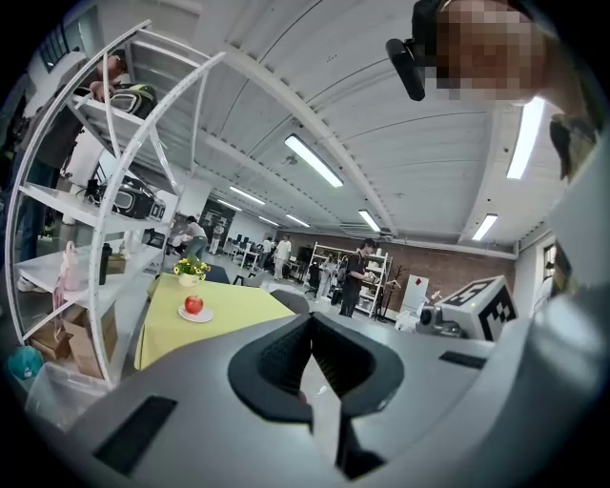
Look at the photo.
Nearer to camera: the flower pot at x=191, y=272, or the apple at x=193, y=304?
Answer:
apple
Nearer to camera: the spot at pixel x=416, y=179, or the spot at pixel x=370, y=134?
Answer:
spot at pixel x=370, y=134
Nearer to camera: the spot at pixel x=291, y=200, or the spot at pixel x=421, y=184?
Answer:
spot at pixel x=421, y=184
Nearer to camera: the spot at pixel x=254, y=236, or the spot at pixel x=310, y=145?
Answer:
spot at pixel x=310, y=145
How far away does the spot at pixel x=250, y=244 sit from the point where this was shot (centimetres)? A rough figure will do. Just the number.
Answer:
511
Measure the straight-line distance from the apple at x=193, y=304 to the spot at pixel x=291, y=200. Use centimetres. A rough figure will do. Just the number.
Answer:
446
